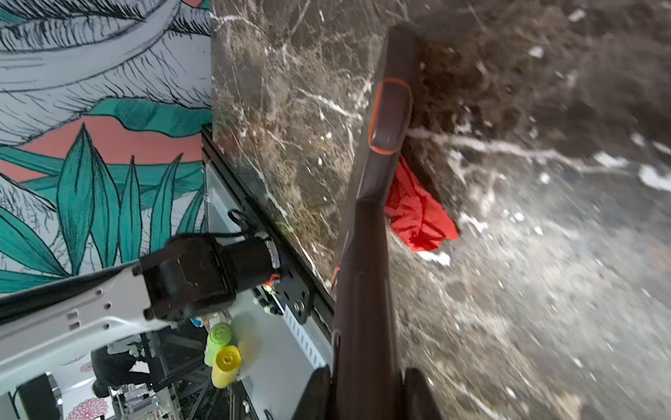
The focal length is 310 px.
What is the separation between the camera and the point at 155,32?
512 millimetres

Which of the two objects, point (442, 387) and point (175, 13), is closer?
point (442, 387)

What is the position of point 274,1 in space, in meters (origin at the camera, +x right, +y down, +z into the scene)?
(-0.062, -0.205, 0.333)

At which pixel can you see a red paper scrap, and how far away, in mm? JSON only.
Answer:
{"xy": [419, 208], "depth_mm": 213}

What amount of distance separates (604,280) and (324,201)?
9.47 inches

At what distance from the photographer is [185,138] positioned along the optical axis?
2.063 feet

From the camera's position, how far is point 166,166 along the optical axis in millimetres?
635

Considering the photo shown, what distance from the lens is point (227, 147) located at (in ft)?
1.758

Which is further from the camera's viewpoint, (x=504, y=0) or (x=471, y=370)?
(x=471, y=370)

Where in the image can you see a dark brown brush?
(366, 280)

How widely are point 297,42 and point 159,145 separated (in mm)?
412

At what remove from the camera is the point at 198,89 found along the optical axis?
1.947ft

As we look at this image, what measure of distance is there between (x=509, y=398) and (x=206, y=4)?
634 mm

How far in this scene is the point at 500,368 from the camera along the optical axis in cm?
19.7

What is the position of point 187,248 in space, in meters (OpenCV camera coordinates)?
(-0.165, 0.041, 0.368)

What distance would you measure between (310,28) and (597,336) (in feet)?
1.005

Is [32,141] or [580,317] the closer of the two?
[580,317]

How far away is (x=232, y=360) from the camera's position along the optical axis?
71.9 cm

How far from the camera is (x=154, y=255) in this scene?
359 mm
